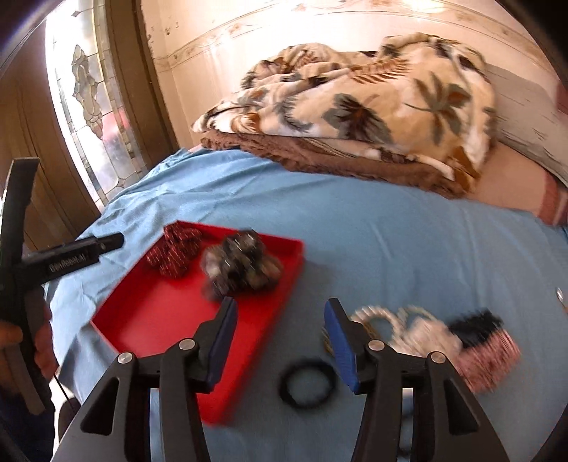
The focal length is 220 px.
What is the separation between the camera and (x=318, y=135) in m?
0.423

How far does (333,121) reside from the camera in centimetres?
38.0

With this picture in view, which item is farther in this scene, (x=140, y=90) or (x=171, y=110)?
(x=171, y=110)

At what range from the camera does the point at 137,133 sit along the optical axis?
2.755 ft

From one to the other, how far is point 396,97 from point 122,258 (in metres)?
0.624

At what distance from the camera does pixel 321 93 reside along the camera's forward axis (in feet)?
1.297

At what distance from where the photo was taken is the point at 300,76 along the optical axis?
0.473 meters

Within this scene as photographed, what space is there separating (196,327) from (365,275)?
219mm

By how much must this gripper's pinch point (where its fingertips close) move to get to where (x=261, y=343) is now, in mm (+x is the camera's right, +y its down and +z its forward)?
(-20, 60, 69)

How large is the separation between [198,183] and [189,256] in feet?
0.978

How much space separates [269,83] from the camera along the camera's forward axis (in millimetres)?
586

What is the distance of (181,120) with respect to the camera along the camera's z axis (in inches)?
40.32

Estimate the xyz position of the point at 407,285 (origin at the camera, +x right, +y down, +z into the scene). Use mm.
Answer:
(160, 50, 239)

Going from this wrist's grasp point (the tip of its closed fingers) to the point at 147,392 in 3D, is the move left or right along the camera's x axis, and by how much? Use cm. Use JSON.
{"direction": "left", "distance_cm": 5.2}

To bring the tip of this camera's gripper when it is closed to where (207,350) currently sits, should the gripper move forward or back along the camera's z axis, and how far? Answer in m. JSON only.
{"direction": "back", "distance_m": 0.057}

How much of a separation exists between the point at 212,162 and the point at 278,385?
1.926 ft

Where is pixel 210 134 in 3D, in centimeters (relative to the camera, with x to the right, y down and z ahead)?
(-25.2, -39.7, 68.2)

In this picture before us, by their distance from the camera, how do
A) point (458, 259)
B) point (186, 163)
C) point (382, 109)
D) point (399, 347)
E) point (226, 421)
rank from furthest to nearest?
point (186, 163), point (382, 109), point (458, 259), point (399, 347), point (226, 421)

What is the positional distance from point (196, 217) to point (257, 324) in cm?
27.7

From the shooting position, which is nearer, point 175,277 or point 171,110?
point 175,277

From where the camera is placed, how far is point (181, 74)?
0.815 meters

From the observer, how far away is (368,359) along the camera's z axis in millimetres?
68

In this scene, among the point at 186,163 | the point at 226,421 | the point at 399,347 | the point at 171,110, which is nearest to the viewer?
the point at 226,421

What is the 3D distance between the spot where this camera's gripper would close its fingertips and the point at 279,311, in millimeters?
109

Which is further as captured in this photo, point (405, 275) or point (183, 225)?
point (183, 225)

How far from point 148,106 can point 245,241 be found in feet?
3.724

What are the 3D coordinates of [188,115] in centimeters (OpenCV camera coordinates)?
(-53.3, -74.9, 101.5)
